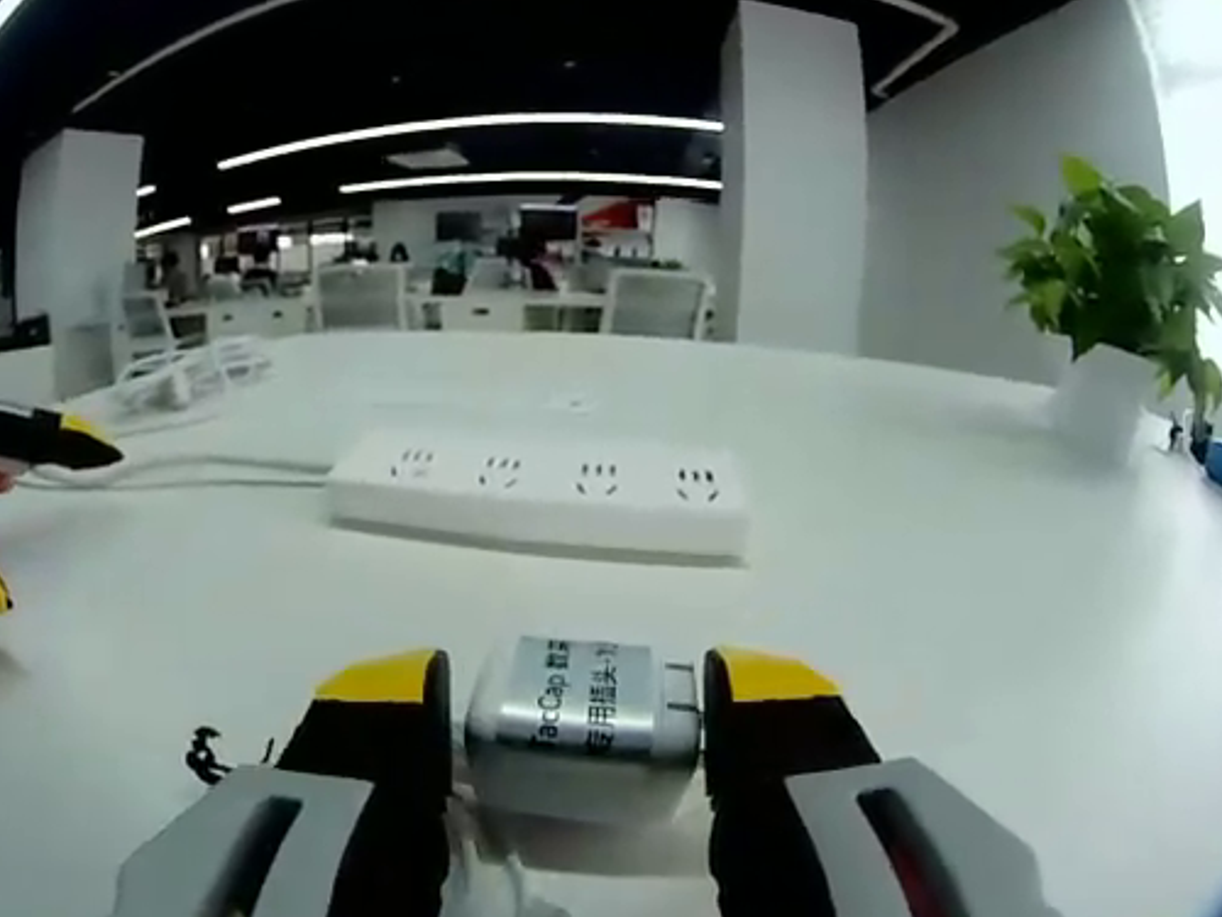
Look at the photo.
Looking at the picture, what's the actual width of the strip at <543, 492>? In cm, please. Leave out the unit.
5.7
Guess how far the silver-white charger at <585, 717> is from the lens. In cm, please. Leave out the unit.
9.4
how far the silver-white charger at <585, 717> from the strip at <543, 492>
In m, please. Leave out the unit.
0.143
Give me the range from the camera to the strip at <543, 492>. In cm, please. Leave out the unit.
23.2
